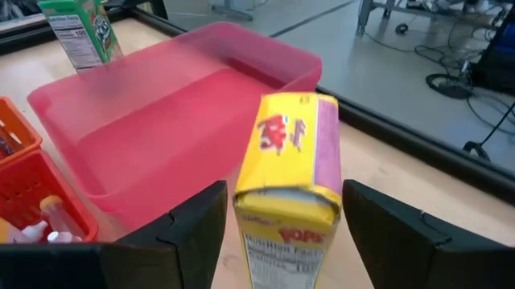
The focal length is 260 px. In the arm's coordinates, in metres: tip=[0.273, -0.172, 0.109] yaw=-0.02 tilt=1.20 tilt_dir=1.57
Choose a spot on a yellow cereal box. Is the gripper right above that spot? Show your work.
Yellow cereal box: pixel (291, 172)
Spot straight below the gripper: (284, 190)
Error right in the image ≈ 0.002 m
Error up in the image ≈ -0.004 m
Image right, in the arm's axes = (cos(yaw), sin(yaw)) = (cos(-0.02), sin(-0.02)) = (1.000, -0.020)
Image up, in the arm's axes = (-sin(yaw), cos(yaw)) = (0.020, 1.000)
Move = error right · image right + error up · image up = 0.002 · (1.000, -0.020) + (-0.004) · (0.020, 1.000) = (0.002, -0.004) m
Goal = tip + move = (0.273, -0.172) + (0.002, -0.004) = (0.275, -0.176) m
Length of the move = √(0.002² + (-0.004)²) = 0.004 m
Lined up (within 0.02 m)? 0.004 < 0.02, so yes
